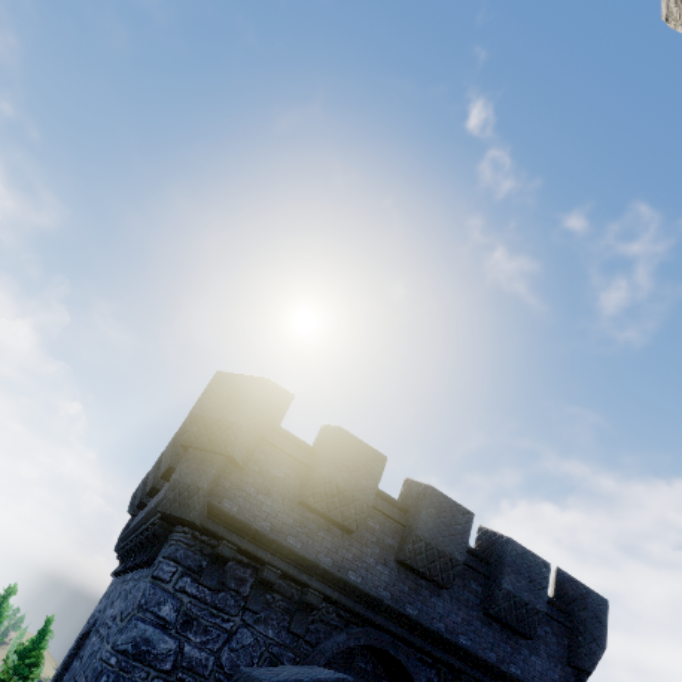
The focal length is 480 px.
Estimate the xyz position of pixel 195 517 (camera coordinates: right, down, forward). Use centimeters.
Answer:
(-267, 326, 828)

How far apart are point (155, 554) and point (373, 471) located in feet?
15.6

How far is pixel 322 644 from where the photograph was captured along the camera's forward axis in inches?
346

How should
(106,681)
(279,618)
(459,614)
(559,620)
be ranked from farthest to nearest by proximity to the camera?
(559,620), (459,614), (279,618), (106,681)

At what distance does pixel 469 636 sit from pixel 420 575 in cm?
177

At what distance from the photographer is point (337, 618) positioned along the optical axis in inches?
362

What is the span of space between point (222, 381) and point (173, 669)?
536cm

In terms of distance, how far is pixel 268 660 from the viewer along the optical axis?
8239mm

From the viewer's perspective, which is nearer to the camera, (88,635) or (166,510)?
(166,510)

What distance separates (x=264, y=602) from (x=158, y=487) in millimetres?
5436

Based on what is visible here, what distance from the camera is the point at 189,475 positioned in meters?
8.77

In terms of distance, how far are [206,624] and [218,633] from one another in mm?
277

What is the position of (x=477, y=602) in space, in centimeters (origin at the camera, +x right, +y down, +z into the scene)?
(308, 599, 1042)

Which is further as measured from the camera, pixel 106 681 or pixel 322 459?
pixel 322 459

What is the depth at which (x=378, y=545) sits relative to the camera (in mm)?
9875

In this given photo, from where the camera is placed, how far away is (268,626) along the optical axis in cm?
851

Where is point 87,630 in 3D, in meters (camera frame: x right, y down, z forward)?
(-6.63, 7.59, 11.34)

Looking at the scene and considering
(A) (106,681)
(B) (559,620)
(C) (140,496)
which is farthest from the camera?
(C) (140,496)

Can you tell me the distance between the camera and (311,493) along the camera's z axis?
30.5 feet

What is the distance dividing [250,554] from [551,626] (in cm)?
779

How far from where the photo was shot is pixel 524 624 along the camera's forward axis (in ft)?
34.1

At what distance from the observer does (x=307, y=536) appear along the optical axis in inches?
362

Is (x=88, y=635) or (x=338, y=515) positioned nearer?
(x=338, y=515)
